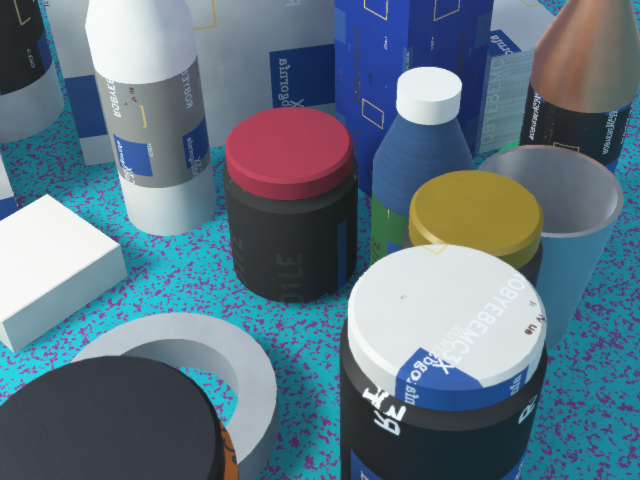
Q1. Looking at this photo, what's the depth of the jar @ (440, 367) in centimeters?
A1. That's 28 cm.

Q2. I want to know how far the jar @ (440, 367) is from the box @ (50, 269). In centimeters, please.
A2. It comes to 29 cm.

Q3. Given the box @ (50, 269) and point (91, 115), return the one closer to the camera.
A3. the box @ (50, 269)

Q4. How far back from the lens is point (42, 288) in centimeters?
A4. That's 48 cm.

Q5. How much more remote from the camera is point (36, 309) than point (146, 423) in centimeters?
A5. About 20 cm.

Q6. Checking: how far is point (184, 317) from my camera right now in centimeters?
A6. Looks like 47 cm.

Q7. Please report the distance between the lens and point (422, 390). In centimeters, please.
A7. It's about 28 cm away.

Q8. Given 30 cm, is point (220, 65) nearer the camera than that?
A8. no

